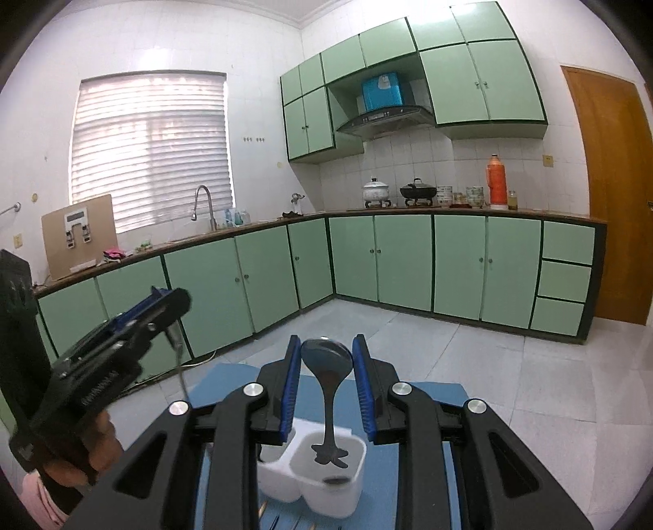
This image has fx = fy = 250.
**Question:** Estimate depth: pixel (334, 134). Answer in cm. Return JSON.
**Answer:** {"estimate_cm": 195.6}

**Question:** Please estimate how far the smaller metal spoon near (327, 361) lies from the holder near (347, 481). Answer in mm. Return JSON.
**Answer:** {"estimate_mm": 162}

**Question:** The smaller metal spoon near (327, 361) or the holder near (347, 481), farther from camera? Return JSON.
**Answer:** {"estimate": "holder"}

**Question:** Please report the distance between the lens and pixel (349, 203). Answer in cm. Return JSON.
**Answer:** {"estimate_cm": 258.3}

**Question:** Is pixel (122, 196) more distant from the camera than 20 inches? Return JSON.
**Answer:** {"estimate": true}

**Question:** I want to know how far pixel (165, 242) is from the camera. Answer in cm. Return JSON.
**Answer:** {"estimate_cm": 164.4}

